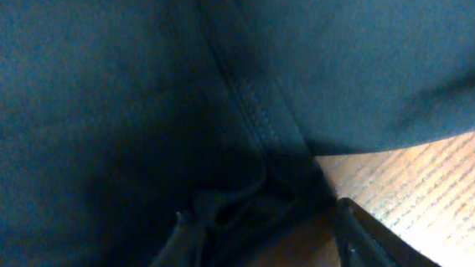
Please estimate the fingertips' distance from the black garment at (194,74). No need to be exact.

Approximately 5cm

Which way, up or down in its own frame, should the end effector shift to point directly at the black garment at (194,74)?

Up

